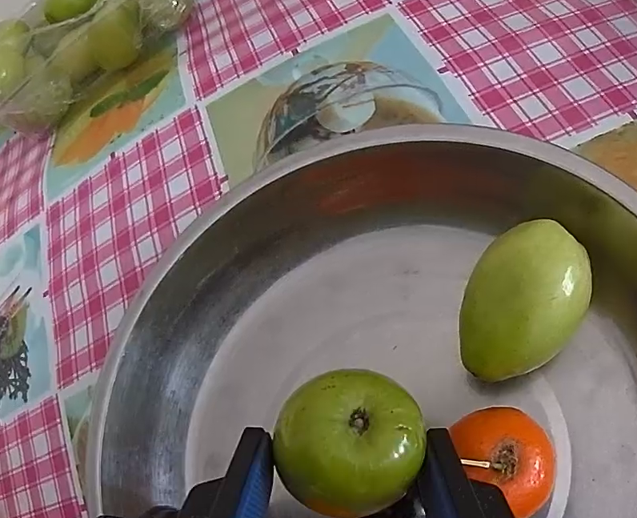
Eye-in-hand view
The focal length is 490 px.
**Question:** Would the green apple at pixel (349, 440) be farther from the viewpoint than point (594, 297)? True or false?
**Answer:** false

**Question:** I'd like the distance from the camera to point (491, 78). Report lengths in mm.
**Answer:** about 211 mm

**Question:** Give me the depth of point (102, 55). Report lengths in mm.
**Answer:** about 302 mm

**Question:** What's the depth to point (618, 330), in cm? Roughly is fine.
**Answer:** about 15 cm

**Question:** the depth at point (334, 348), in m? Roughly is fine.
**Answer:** about 0.18 m

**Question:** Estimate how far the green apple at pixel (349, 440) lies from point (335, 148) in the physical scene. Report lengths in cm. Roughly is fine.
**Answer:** about 12 cm

